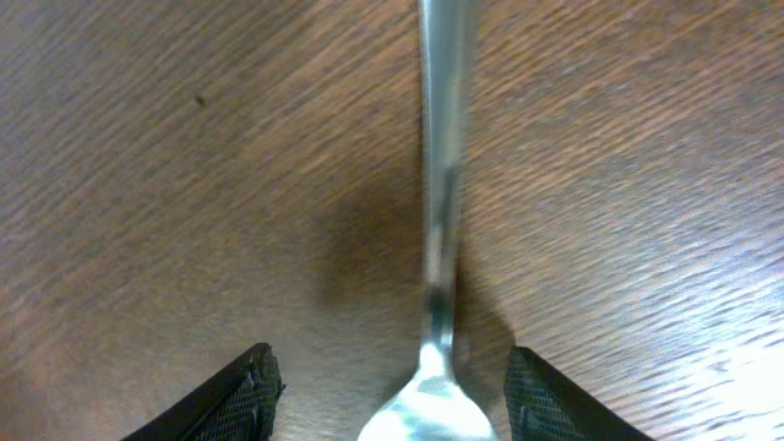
To aim directly at the spoon, the end effector must shift, in its own camera frame, down.
The gap from the gripper tips to the thin metal handle is around 5.2 cm.
I need to move sideways to line up with the spoon, and the move is 1.2 cm right.
